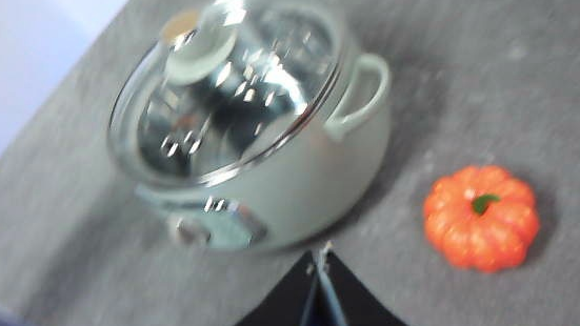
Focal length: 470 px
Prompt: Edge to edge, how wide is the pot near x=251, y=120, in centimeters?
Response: 21.9 cm

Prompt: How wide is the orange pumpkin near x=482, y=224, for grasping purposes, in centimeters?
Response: 7.8 cm

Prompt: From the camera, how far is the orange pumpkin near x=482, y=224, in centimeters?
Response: 33.8 cm

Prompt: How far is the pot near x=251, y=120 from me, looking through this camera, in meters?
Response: 0.553 m

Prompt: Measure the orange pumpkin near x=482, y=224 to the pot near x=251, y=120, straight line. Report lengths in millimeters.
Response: 307 mm

